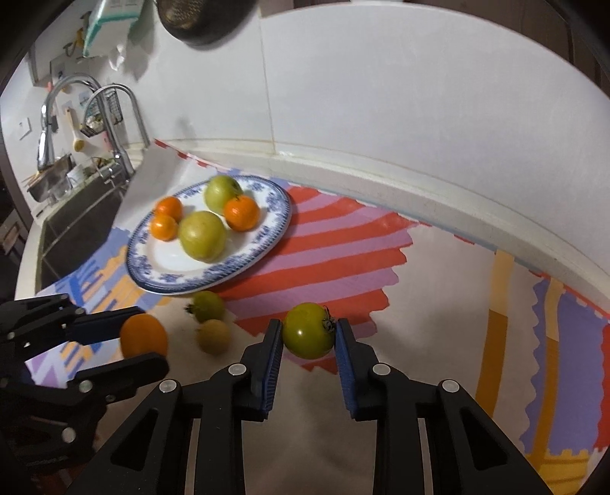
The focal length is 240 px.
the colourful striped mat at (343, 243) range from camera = 23.6cm.
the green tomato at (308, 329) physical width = 2.6cm.
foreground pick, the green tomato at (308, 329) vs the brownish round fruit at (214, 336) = The green tomato.
